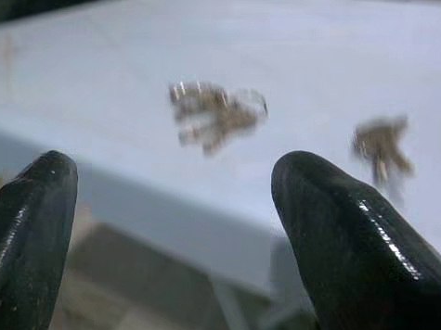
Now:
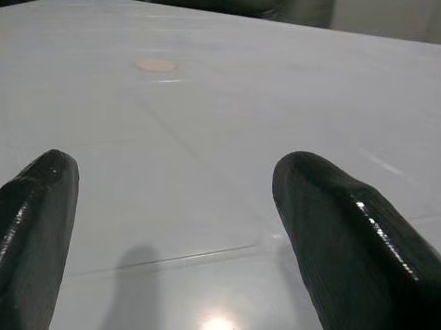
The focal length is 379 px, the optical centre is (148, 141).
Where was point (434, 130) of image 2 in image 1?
out of view
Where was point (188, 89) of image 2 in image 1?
[373, 51]
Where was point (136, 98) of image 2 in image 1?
[338, 58]
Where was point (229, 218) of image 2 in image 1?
out of view
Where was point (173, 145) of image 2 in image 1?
[408, 87]
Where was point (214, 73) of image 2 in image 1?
[381, 40]
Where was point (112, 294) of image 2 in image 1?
out of view
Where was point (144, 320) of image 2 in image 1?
out of view
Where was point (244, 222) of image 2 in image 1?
out of view
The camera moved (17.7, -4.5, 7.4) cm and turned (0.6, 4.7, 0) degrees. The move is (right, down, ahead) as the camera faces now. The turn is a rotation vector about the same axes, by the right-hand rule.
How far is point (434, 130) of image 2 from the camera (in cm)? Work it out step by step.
Same point in image 1: out of view, so can't triangulate
Depth ≈ 31.0 cm
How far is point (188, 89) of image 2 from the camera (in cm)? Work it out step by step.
Same point in image 1: (373, 51)
Lens distortion: small
Without the rotation = (373, 51) rotated by (-0.6, -4.7, 0) degrees = (332, 59)
Shift in x = 332 − 188 = 144 px
Pixels from centre = 332 − 148 = 184 px
Depth = (focal length × move right − pixels from centre × move ahead) ÷ shift = (379 × 17.7 − 184 × 7.4) ÷ 144 = (6708.3 − 1361.6) ÷ 144 = 5346.7 ÷ 144 = 37.1 cm
